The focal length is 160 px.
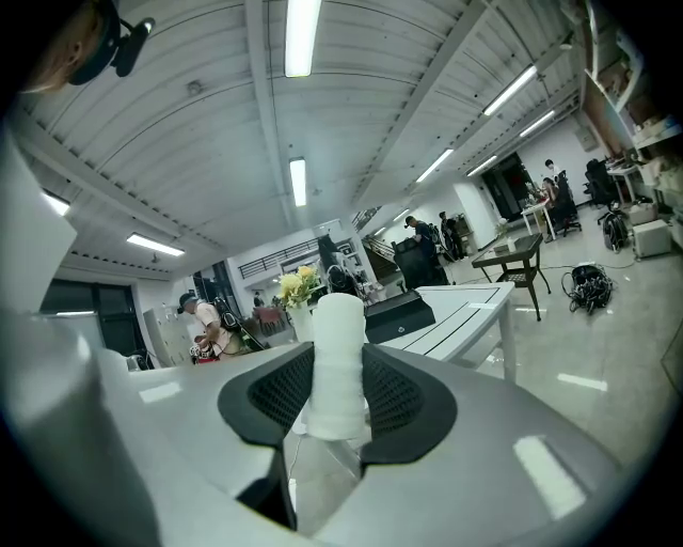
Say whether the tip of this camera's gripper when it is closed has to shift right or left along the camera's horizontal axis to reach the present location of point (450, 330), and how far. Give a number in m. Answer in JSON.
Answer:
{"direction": "right", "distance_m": 0.329}

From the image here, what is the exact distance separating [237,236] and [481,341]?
4566 millimetres

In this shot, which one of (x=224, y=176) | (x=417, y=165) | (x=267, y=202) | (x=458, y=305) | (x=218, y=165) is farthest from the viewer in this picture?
(x=417, y=165)

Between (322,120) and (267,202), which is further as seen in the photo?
(267,202)

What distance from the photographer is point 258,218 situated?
3.298m

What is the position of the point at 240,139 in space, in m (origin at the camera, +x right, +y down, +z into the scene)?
(-1.154, -1.483, 1.398)

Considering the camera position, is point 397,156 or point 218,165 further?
point 397,156

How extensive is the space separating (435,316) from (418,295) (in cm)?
12.0

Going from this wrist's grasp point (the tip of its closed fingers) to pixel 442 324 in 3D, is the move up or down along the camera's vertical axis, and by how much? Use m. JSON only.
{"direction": "down", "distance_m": 0.132}

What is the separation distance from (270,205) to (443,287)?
10.852ft

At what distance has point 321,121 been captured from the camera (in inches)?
64.28

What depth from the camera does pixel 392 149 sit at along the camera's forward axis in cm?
237.2

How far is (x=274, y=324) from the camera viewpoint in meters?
4.605

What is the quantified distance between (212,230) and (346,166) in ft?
9.953

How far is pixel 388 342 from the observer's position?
495 mm

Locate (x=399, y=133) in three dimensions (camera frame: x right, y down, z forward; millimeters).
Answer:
(936, -2103, 2010)

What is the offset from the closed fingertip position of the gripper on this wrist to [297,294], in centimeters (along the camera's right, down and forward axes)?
(-12.7, 3.2, 38.3)

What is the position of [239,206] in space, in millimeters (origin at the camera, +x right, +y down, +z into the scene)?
(-1881, -1129, 2631)

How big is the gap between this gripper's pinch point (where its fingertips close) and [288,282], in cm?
43.5

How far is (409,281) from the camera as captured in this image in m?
2.319

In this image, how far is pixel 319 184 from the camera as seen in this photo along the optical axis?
3055 millimetres

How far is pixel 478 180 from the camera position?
400.8 centimetres

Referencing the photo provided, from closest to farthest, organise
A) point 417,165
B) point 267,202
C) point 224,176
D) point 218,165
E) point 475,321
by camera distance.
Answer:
point 475,321, point 218,165, point 224,176, point 267,202, point 417,165

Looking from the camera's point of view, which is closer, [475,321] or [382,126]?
[475,321]

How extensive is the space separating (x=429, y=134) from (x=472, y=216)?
3121 millimetres

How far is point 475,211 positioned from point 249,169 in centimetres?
603.9

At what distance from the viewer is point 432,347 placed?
36.7 centimetres
